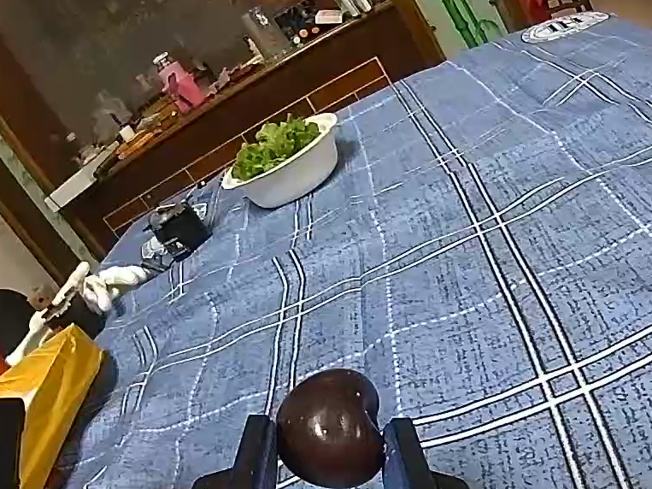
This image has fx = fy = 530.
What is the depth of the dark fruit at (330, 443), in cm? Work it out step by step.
Real size: about 2.9 cm
Opposite edges: (323, 370), (335, 488)
Size in the image = sqrt((335 - 323)^2 + (488 - 370)^2) = 119 px
Depth = focal length * real size / size in the image = 530 * 2.9 / 119 = 12.9 cm
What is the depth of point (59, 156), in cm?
156.8
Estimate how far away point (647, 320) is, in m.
0.202
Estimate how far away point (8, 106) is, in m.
1.418
